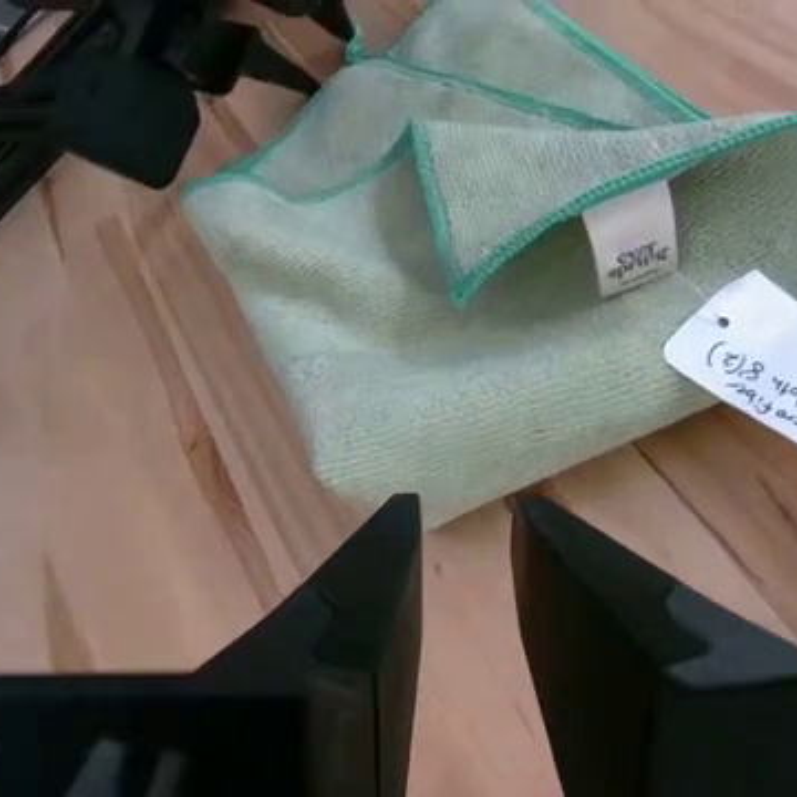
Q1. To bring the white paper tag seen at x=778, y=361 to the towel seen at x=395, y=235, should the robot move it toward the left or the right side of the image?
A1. Left.

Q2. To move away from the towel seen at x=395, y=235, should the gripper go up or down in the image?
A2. Down.

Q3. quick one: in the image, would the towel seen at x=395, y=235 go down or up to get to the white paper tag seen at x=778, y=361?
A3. Down.

